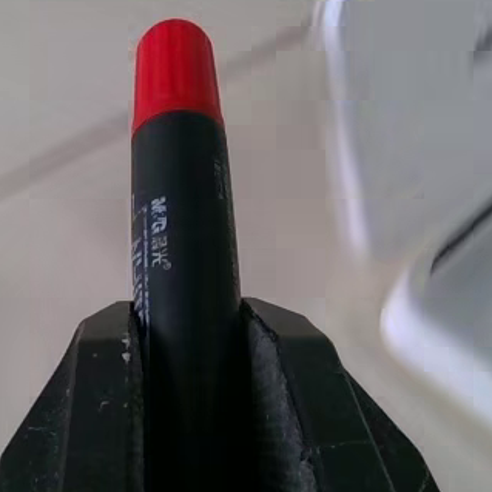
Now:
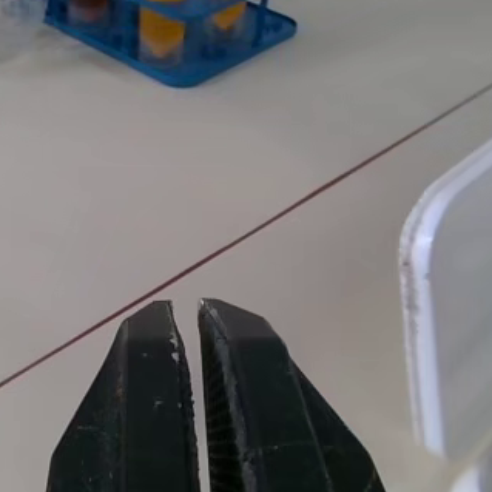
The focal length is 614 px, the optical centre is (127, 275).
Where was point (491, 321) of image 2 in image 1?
[424, 128]
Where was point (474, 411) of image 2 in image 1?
[406, 220]
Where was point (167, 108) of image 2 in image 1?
out of view
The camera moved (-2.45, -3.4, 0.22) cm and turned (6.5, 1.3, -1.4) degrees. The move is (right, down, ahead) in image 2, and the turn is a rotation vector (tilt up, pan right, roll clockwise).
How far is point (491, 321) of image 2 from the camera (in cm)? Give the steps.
In image 1: (424, 128)
Lens distortion: too large to triangulate
Depth ≈ 17.8 cm
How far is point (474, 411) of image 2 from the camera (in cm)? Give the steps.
In image 1: (406, 220)
Lens distortion: too large to triangulate
Depth ≈ 17.9 cm
